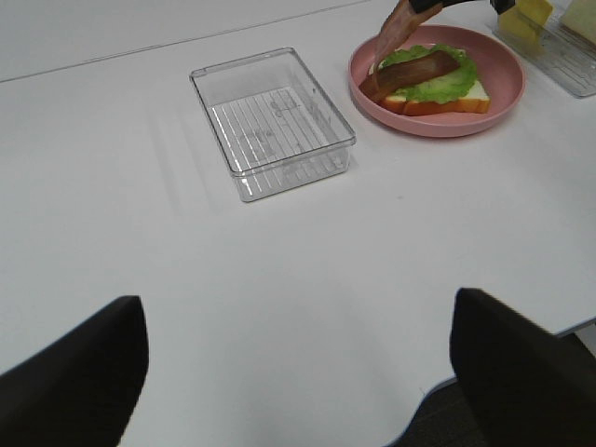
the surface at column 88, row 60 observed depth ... 661 millimetres
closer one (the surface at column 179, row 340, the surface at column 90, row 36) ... The surface at column 179, row 340
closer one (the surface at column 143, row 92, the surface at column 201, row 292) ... The surface at column 201, row 292
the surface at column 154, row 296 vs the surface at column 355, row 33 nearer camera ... The surface at column 154, row 296
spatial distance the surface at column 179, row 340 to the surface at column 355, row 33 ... 510 millimetres
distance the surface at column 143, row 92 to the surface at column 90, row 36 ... 182 millimetres
